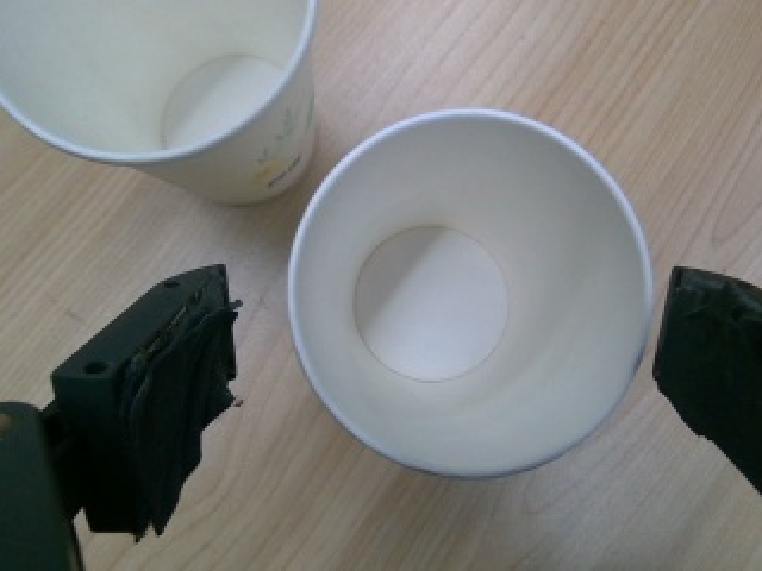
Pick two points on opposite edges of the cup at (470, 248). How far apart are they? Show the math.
Physical size ~ 7.1 cm
Edge pixels: (470, 110), (470, 477)
Size in the image = 477 - 110 = 367 px
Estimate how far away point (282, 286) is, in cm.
18.0
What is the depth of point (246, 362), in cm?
17.8
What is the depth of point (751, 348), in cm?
7.6
